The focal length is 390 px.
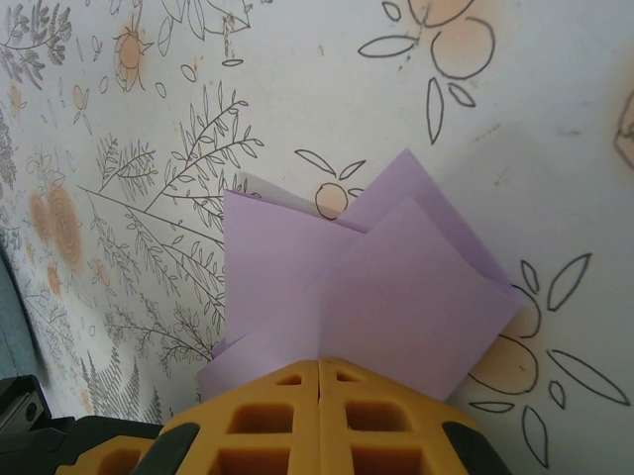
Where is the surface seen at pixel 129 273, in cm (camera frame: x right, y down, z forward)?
(-7.7, 1.5, 15.9)

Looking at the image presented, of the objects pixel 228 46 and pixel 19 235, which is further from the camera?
pixel 19 235

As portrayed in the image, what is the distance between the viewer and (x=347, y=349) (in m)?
0.087

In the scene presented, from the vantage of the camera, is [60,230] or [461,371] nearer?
[461,371]

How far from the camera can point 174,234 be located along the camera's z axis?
5.02 inches

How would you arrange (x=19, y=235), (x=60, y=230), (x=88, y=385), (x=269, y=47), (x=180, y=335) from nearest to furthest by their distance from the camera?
(x=269, y=47) → (x=180, y=335) → (x=60, y=230) → (x=88, y=385) → (x=19, y=235)

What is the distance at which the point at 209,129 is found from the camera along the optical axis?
0.341 feet

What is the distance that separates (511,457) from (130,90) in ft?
0.466

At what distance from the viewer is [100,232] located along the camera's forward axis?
17.0 centimetres

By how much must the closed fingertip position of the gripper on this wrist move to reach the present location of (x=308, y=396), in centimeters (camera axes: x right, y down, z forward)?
(-0.2, -0.4, -2.1)

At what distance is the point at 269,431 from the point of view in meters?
0.074

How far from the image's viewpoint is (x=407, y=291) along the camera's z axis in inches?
2.90

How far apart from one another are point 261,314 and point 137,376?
109 millimetres

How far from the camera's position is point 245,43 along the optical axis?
89 mm

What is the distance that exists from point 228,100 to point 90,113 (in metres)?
0.087

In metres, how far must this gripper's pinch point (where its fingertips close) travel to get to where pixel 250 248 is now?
0.037

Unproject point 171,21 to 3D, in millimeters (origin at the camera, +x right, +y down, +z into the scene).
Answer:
(-40, -59, 105)

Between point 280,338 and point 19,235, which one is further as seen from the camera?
point 19,235

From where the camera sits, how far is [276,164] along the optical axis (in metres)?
0.090

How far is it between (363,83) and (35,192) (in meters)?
0.229

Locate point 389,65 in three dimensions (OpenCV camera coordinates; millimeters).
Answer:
(12, -30, 67)

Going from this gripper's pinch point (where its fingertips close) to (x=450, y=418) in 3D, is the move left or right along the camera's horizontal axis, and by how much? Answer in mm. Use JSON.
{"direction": "right", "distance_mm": 22}

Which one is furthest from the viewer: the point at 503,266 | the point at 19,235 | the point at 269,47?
the point at 19,235

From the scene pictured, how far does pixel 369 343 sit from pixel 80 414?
0.270 m

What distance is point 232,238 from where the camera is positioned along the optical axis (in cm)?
10.6

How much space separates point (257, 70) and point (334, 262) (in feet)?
0.153

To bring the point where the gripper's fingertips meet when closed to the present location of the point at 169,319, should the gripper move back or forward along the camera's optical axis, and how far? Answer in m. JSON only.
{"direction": "forward", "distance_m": 0.050}
